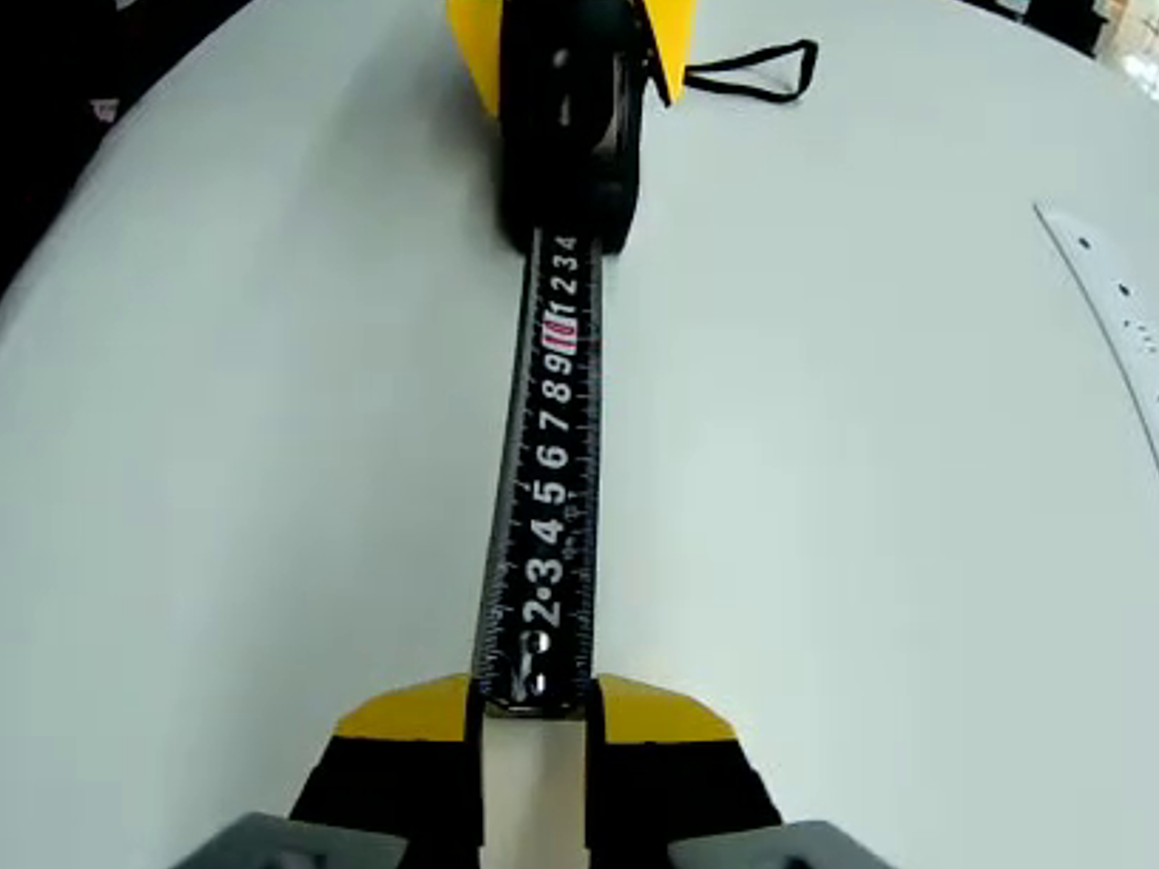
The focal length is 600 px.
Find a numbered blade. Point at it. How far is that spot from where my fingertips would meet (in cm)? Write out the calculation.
Where the fingertips would meet: pixel (560, 671), depth ≈ 12.5 cm
Numbered blade: pixel (535, 648), depth ≈ 12.0 cm
Forward = object depth - fingertip depth = 12.0 - 12.5 = -0.5 cm
Right of the fingertips ≈ -0.5 cm
Down from the fingertips ≈ -0.8 cm
Total distance = √(forward² + right² + down²) = √((-0.5)² + (-0.5)² + (-0.8)²) = 1.1 cm
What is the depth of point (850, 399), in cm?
16.6
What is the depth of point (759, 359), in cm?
17.5
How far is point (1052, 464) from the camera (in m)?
0.148
